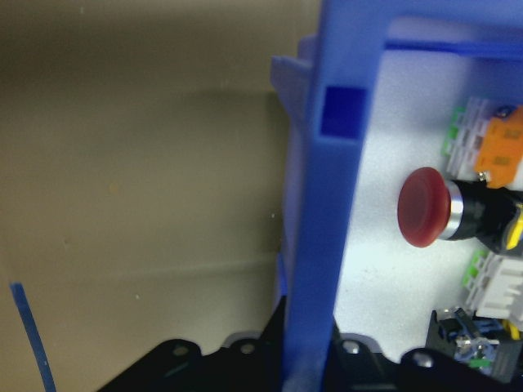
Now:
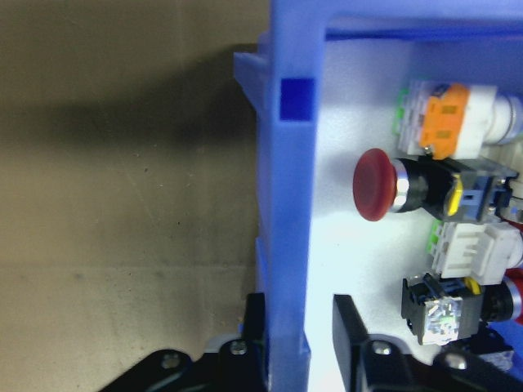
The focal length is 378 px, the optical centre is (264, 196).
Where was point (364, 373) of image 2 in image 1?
on the gripper
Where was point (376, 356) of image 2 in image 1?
on the gripper
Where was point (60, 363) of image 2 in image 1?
out of view
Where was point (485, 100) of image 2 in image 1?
out of view
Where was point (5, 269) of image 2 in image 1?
hidden
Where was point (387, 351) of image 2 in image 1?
on the gripper
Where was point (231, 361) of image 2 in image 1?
on the gripper
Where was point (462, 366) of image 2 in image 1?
on the gripper
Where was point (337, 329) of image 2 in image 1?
on the gripper
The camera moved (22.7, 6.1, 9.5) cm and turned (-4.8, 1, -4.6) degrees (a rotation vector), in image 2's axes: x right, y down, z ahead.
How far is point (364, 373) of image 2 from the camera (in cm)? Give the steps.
Same point in image 1: it moves with the camera, so can't triangulate
Depth ≈ 10.2 cm
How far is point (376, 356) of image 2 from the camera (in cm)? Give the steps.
Same point in image 1: it moves with the camera, so can't triangulate
Depth ≈ 10.6 cm
